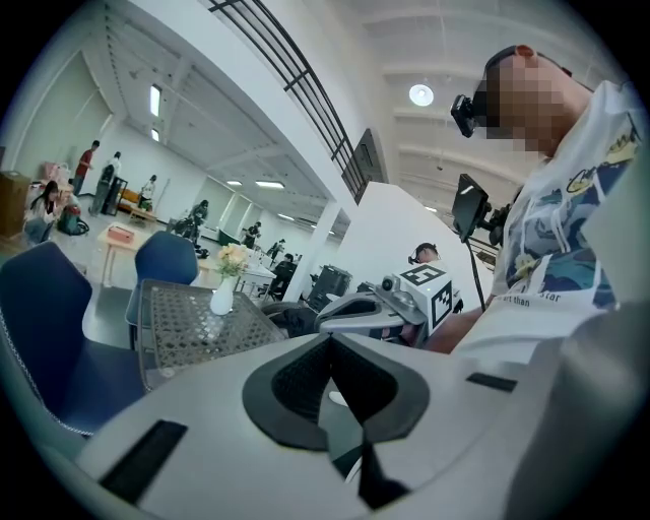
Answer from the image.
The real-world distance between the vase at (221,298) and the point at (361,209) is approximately 3.88 m.
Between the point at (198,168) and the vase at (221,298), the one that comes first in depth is the vase at (221,298).
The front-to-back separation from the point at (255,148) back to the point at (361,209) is 1.26 m.
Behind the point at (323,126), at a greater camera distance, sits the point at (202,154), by 1.38 m.
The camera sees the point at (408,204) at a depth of 3.45 m.
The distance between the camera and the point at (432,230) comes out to 3.16 m.
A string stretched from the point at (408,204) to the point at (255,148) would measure 3.77 m.
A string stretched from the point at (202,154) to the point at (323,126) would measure 4.39 m.
